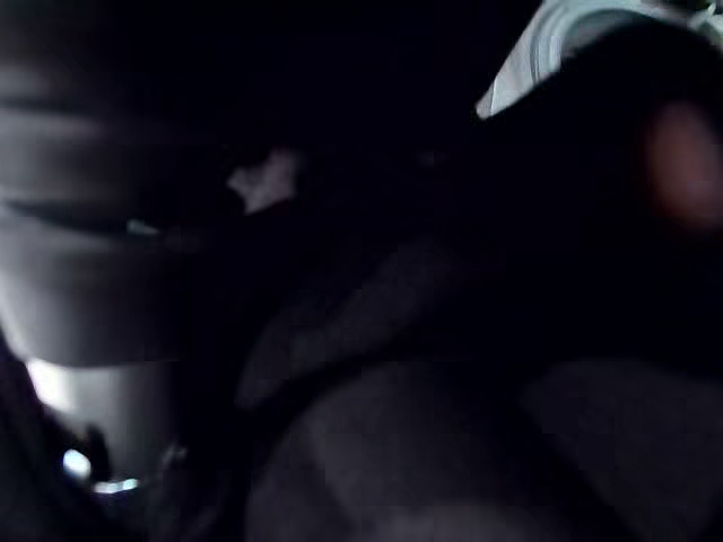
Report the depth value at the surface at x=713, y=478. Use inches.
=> Maybe 2.5 inches.
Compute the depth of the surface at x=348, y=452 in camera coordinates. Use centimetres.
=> The surface at x=348, y=452 sits about 6.7 centimetres away.
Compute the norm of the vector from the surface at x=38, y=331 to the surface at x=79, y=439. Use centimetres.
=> About 2.6 centimetres apart.
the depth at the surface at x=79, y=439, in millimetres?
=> Roughly 77 millimetres from the viewpoint.
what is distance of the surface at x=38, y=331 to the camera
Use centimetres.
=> It's 6.7 centimetres away.
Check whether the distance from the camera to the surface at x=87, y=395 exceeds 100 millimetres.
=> no
